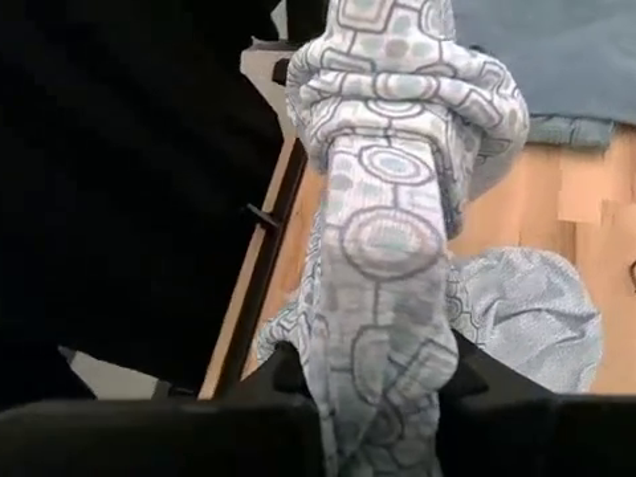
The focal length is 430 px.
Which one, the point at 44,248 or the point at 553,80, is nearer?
the point at 44,248

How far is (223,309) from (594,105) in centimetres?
49.8

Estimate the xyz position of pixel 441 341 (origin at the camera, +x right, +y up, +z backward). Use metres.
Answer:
(0.018, -0.015, -0.062)

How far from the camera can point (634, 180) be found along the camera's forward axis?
1.594 ft

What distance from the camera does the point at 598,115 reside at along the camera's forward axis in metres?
0.50

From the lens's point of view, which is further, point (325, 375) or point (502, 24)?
point (502, 24)

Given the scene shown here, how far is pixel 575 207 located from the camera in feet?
1.62

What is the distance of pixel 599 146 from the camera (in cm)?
51.4

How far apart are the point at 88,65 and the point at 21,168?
0.09 meters

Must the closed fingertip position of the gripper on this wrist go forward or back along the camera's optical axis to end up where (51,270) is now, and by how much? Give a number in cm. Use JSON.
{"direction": "forward", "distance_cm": 20.6}

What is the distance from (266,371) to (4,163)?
0.30m

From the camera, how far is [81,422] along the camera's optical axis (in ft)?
0.11

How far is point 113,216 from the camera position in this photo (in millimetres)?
350

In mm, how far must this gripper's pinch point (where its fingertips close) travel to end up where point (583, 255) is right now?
457

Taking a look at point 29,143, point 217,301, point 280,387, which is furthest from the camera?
point 217,301

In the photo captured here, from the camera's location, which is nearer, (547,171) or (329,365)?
(329,365)

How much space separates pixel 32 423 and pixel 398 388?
0.05 meters

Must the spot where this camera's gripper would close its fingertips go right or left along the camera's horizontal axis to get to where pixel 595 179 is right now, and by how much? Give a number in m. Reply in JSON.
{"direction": "right", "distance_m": 0.318}

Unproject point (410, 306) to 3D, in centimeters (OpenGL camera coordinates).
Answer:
(1.3, -1.0, -6.1)

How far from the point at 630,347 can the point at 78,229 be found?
0.51 m

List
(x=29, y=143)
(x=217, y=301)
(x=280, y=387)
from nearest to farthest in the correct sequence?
(x=280, y=387) → (x=29, y=143) → (x=217, y=301)

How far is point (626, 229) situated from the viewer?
0.47 metres

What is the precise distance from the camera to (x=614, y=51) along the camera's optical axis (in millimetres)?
519

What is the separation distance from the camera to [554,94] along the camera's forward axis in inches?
20.58

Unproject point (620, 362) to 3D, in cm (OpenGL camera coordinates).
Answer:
(29.8, -12.2, -41.2)

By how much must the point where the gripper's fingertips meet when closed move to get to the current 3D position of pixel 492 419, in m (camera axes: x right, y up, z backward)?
(0.009, -0.002, 0.058)
